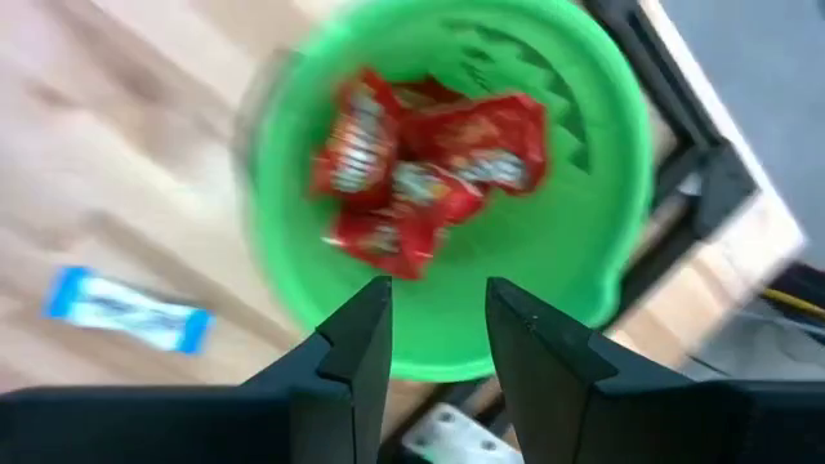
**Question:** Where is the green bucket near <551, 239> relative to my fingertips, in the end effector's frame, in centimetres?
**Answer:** 6.6 cm to the right, 2.8 cm down and 11.4 cm forward

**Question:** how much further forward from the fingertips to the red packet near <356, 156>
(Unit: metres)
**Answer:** 0.113 m

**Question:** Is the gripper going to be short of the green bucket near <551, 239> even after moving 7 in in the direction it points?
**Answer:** No

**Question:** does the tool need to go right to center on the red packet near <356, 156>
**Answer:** No

